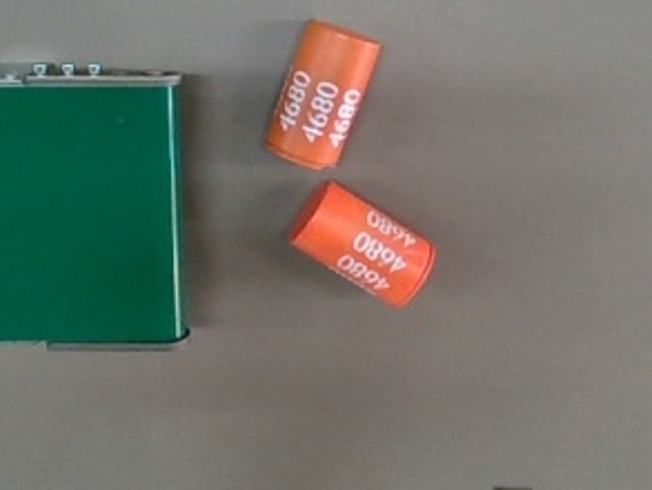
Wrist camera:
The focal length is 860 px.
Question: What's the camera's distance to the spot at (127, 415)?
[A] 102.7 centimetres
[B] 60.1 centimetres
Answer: B

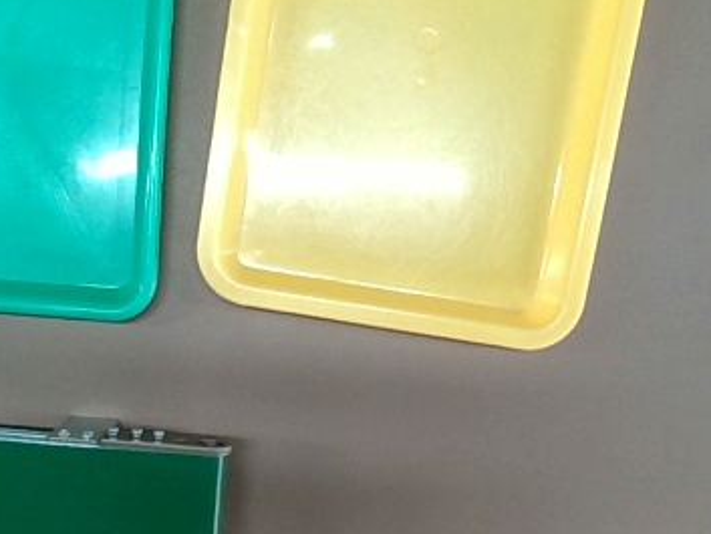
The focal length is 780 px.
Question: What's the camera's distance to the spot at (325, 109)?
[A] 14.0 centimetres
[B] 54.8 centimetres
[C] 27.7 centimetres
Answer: B

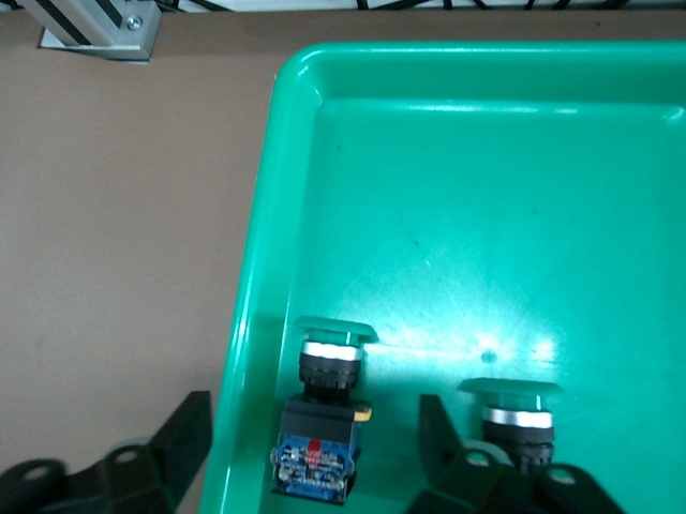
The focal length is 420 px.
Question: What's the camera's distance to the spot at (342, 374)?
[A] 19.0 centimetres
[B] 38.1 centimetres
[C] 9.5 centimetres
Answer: A

